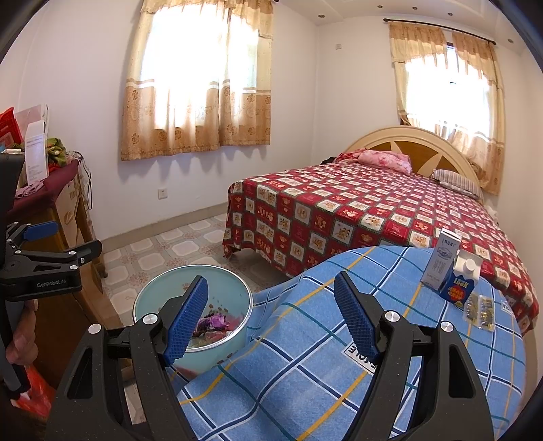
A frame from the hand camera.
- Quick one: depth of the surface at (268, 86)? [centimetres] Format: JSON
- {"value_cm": 189.7}
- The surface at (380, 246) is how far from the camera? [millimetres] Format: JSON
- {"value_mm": 497}
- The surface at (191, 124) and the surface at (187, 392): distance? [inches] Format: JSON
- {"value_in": 68.1}
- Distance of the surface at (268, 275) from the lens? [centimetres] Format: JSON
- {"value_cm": 130.1}
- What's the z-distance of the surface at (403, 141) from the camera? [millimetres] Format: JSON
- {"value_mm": 1996}
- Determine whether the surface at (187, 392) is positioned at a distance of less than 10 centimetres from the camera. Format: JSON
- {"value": false}
